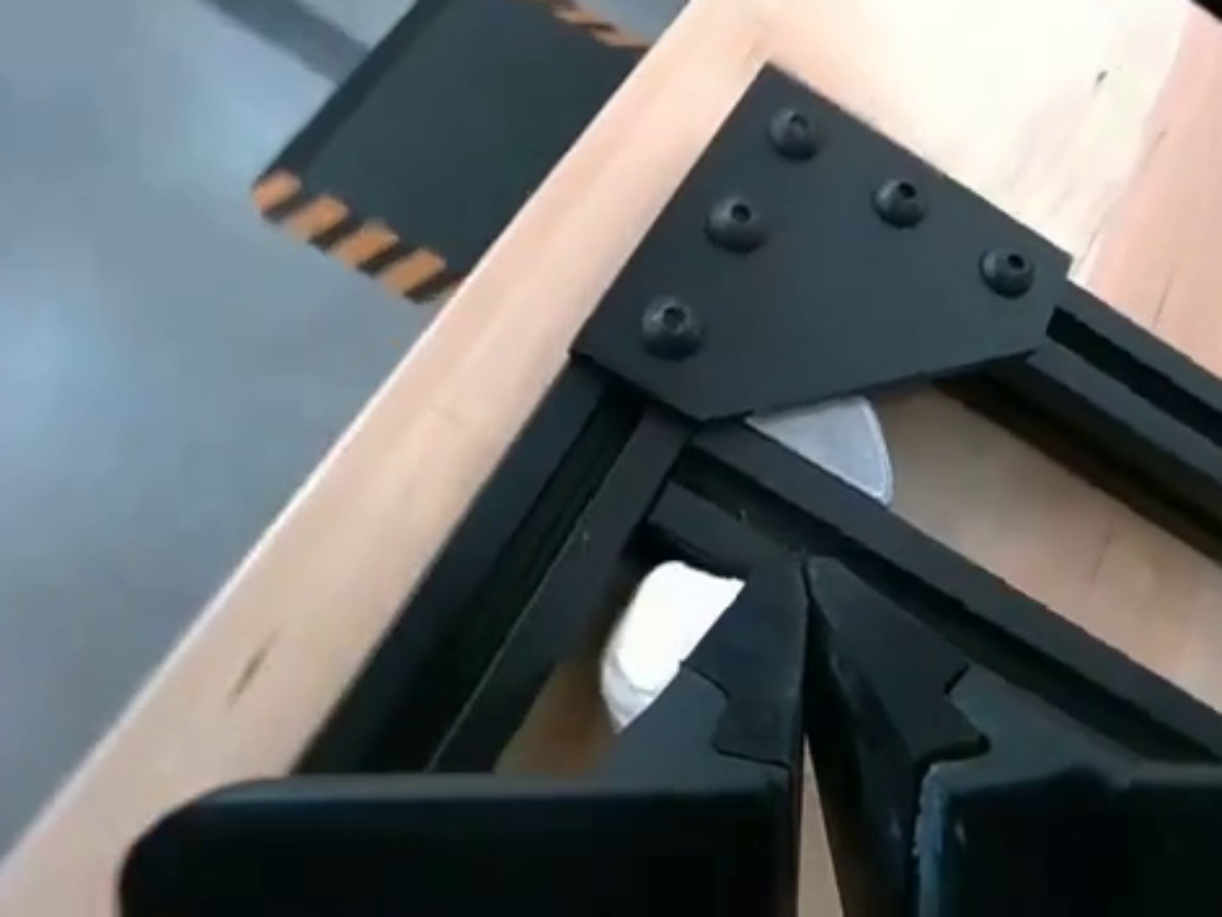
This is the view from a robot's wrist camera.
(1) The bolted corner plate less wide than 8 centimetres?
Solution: Yes
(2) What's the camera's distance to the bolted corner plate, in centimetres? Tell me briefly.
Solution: 11.8 centimetres from the camera.
